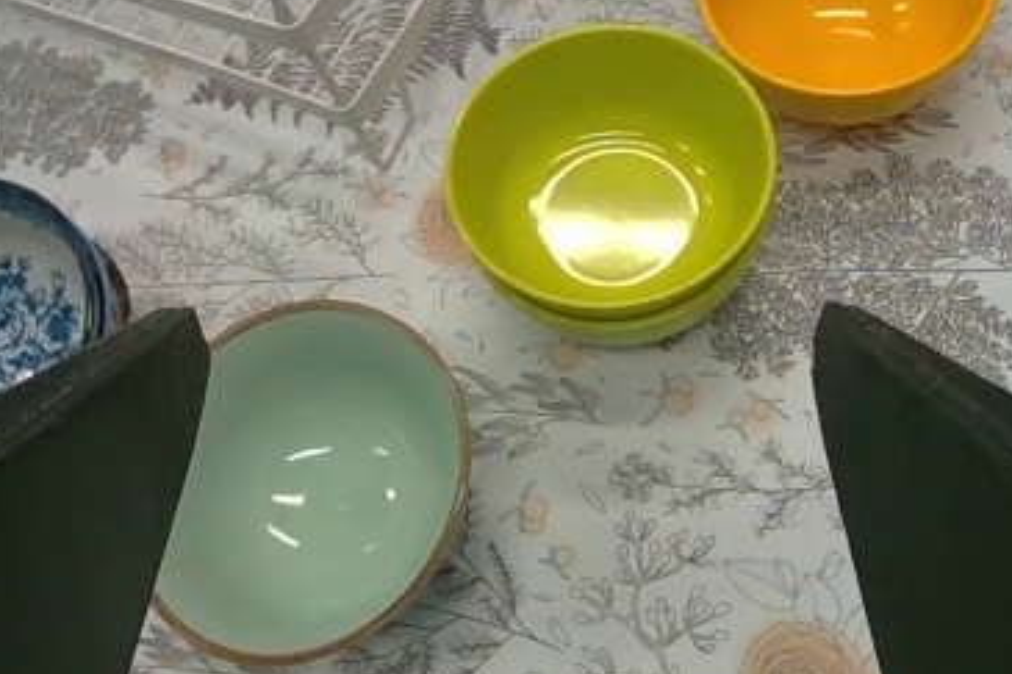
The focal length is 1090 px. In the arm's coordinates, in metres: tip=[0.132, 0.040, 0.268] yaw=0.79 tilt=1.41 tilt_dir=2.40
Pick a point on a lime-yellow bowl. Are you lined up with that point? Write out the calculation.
Lime-yellow bowl: at (611, 156)
Going straight down, the gripper lands at: (685, 632)
Offset right in the image ~ -0.013 m
Offset up in the image ~ 0.168 m
Image right, in the arm's axes = (cos(yaw), sin(yaw)) = (cos(0.79), sin(0.79)) = (0.704, 0.710)
Image up, in the arm's axes = (-sin(yaw), cos(yaw)) = (-0.710, 0.704)
Move = offset right * image right + offset up * image up = -0.013 * (0.704, 0.710) + 0.168 * (-0.710, 0.704) = (-0.128, 0.109) m
Target = tip + move = (0.132, 0.040) + (-0.128, 0.109) = (0.004, 0.149) m
Length of the move = sqrt((-0.128)**2 + 0.109**2) = 0.168 m
Lined up (within 0.02 m)? 0.168 >= 0.02, so no
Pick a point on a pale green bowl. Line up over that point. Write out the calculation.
Pale green bowl: at (323, 508)
Going straight down, the gripper lands at: (685, 632)
Offset right in the image ~ -0.131 m
Offset up in the image ~ 0.045 m
Image right, in the arm's axes = (cos(yaw), sin(yaw)) = (cos(0.79), sin(0.79)) = (0.704, 0.710)
Image up, in the arm's axes = (-sin(yaw), cos(yaw)) = (-0.710, 0.704)
Move = offset right * image right + offset up * image up = -0.131 * (0.704, 0.710) + 0.045 * (-0.710, 0.704) = (-0.124, -0.061) m
Target = tip + move = (0.132, 0.040) + (-0.124, -0.061) = (0.008, -0.021) m
Length of the move = sqrt((-0.124)**2 + (-0.061)**2) = 0.138 m
Lined up to begin with (within 0.02 m)? 0.138 >= 0.02, so no
